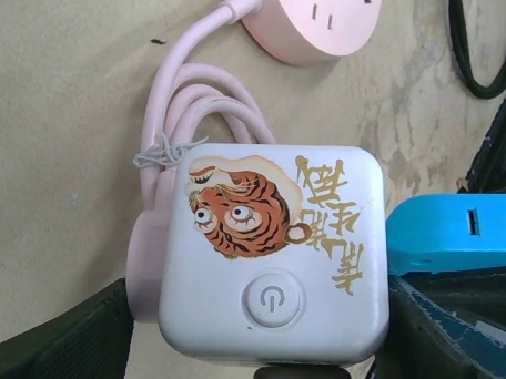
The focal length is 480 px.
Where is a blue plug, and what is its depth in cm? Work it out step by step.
Position in the image: (454, 232)
Opposite edges: (481, 194), (487, 267)
Apparent span = sqrt((487 - 481)^2 + (267 - 194)^2) = 73 px
True span ≈ 2.1 cm
Depth = focal length * true span / apparent span = 480 * 2.1 / 73 = 13.8 cm
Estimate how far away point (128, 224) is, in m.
0.206
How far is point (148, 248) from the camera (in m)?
0.126
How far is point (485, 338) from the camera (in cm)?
9.6
